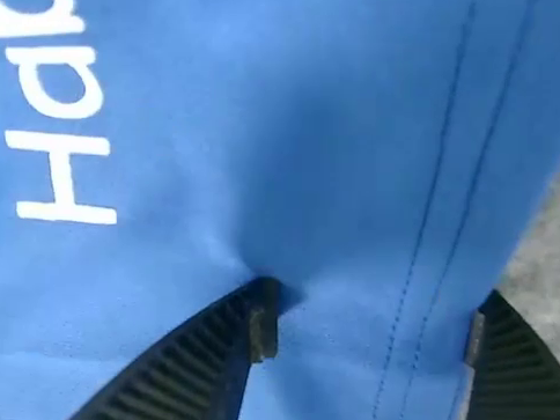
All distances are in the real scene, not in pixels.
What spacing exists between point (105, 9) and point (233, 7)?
0.020m

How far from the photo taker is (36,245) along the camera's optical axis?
0.119 metres

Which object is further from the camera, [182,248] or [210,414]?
[182,248]

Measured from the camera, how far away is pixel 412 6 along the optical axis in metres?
0.075

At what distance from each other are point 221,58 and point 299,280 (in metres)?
0.051

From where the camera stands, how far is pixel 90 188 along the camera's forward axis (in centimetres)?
10.8

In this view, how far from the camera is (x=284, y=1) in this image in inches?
3.10

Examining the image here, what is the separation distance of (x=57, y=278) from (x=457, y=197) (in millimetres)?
91

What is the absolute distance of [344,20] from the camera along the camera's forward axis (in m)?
0.078

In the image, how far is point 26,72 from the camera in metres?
0.093

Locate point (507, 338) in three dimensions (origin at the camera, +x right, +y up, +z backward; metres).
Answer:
(0.043, -0.025, -0.097)

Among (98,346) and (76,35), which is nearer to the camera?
(76,35)

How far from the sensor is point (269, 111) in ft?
0.296

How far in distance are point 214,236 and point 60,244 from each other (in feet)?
0.115

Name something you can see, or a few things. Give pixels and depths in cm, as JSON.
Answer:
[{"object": "blue shirt", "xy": [279, 107], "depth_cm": 9.0}]

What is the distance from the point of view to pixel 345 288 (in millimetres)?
113

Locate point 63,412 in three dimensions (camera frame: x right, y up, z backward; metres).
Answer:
(-0.062, -0.058, -0.153)

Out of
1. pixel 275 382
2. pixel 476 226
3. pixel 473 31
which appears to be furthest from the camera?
pixel 275 382
